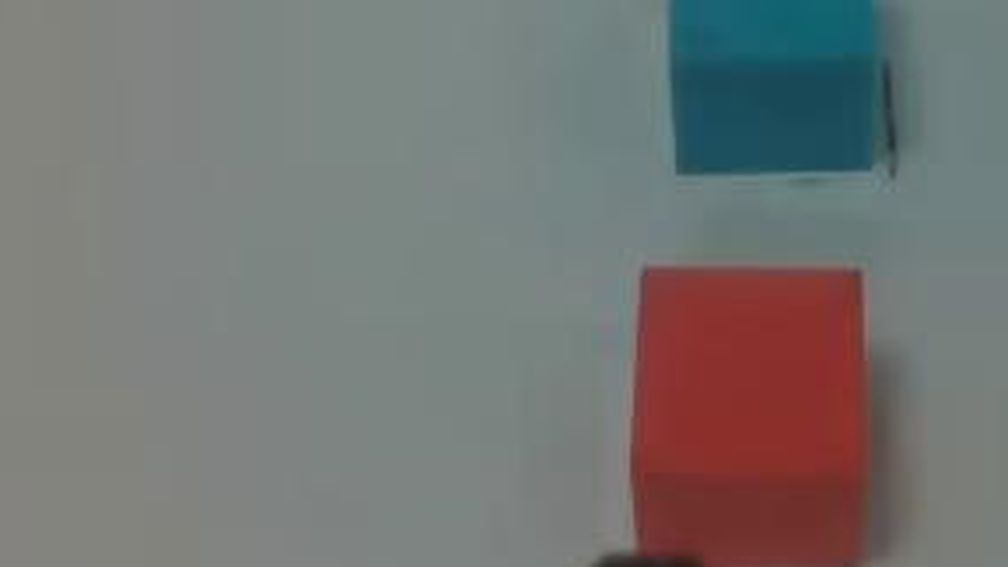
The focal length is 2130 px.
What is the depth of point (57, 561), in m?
0.377
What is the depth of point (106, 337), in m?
0.406
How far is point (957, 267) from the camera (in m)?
0.425
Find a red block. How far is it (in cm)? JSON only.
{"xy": [750, 456], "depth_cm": 35.9}
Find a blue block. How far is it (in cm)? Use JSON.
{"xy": [771, 1], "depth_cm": 42.0}
